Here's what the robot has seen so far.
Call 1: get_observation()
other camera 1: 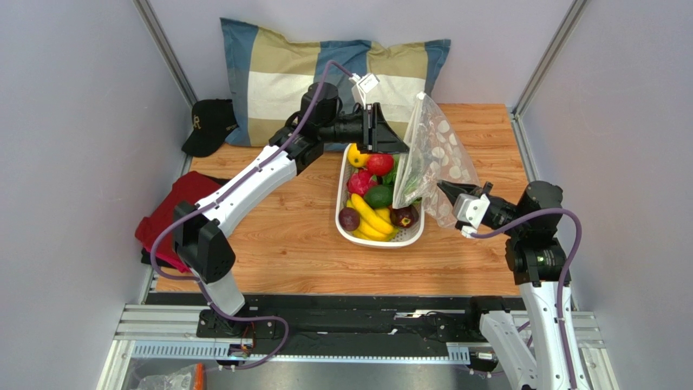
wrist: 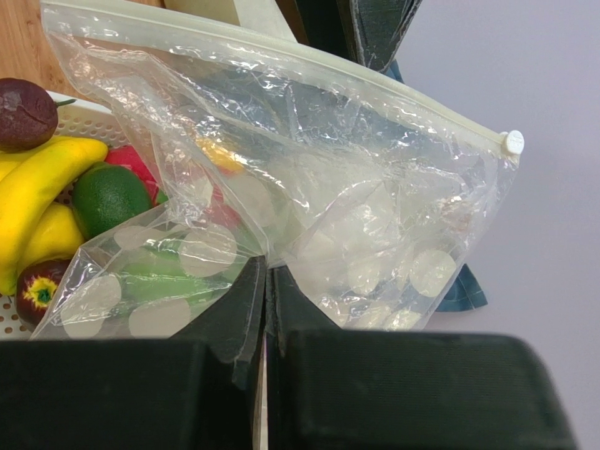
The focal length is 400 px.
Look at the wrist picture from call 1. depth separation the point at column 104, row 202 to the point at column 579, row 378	0.240 meters
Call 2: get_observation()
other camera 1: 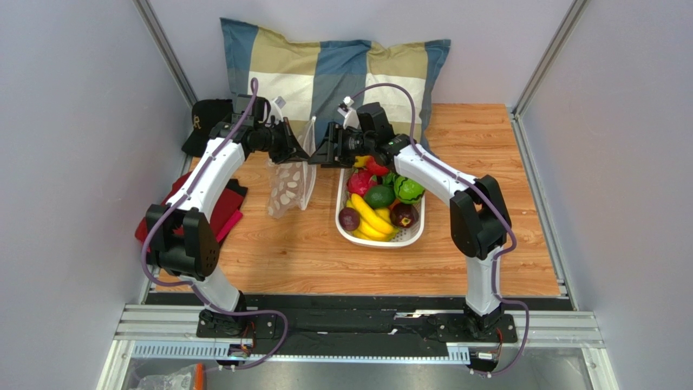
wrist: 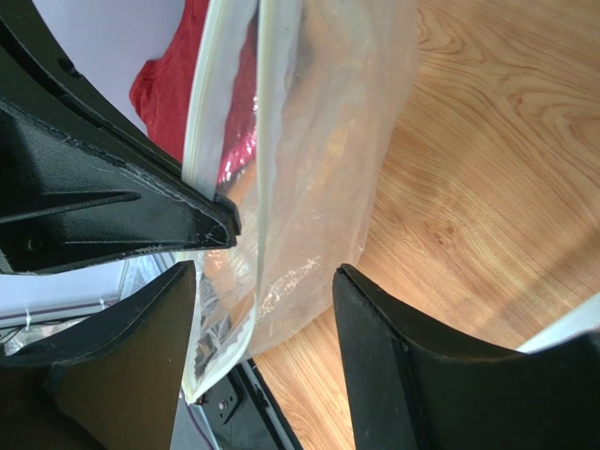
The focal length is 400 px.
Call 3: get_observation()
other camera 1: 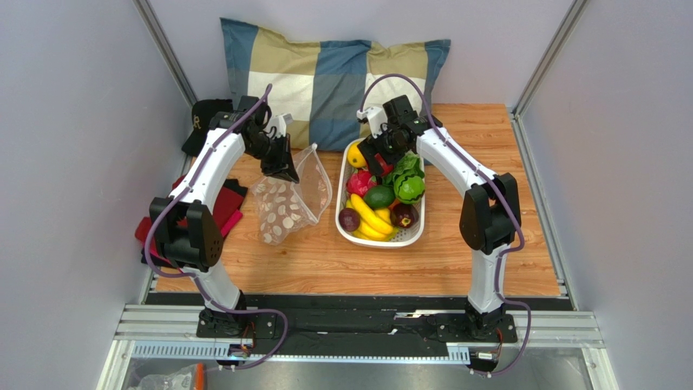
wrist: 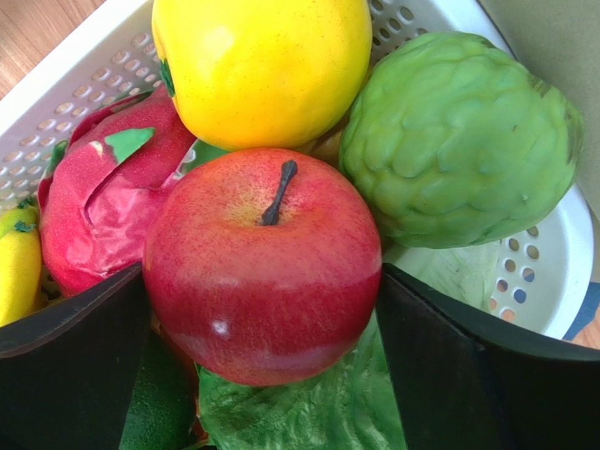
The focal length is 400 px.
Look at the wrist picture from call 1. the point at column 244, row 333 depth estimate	0.081 meters
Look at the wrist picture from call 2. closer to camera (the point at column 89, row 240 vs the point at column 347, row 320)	the point at column 347, row 320
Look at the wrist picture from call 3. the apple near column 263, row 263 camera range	0.104 meters
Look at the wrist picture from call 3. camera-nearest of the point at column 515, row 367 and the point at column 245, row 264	the point at column 515, row 367
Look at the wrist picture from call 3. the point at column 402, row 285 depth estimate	0.122 meters
